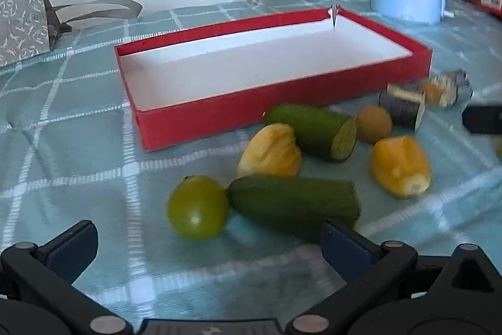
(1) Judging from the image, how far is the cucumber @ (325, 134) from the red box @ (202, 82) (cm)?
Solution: 16.4 centimetres
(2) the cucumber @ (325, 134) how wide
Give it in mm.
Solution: 32 millimetres
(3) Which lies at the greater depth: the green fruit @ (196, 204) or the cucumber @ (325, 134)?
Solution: the cucumber
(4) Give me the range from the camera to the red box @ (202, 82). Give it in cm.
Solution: 35.2 centimetres
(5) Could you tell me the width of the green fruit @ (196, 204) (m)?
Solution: 0.032 metres
